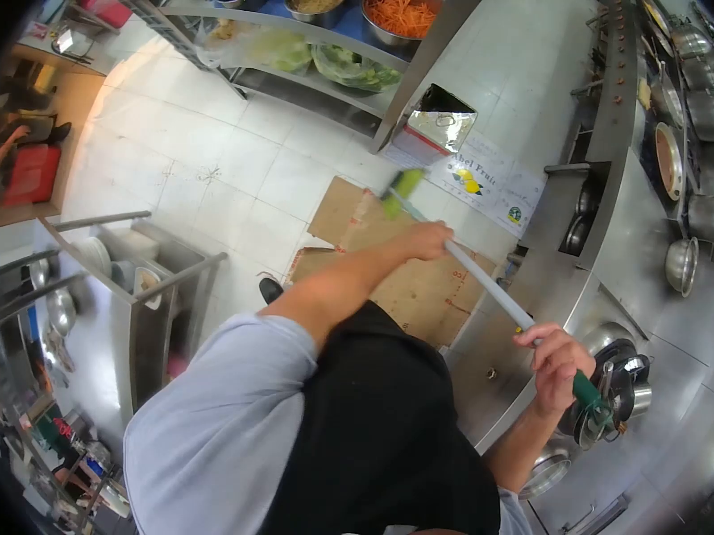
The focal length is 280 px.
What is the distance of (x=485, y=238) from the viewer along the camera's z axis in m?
1.44

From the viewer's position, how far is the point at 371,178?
4.403 feet

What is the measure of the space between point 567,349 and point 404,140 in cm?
130.3

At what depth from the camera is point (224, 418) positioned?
149 mm

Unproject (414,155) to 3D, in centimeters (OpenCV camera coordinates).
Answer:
(29.4, -58.2, 132.2)

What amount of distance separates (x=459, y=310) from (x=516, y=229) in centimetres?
60.6

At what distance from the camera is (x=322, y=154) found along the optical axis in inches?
52.70

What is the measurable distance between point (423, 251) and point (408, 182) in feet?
3.05

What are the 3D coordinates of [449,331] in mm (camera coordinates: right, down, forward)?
(569, 398, 1611)

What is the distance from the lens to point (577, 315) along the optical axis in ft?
2.31

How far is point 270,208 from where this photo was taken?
1367 mm

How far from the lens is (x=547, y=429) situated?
271mm

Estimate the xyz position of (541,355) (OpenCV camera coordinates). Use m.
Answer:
(0.217, 0.105, 0.261)

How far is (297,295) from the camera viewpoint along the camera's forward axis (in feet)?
1.18

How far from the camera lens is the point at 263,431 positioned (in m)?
0.15

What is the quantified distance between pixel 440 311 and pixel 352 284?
127.2 centimetres
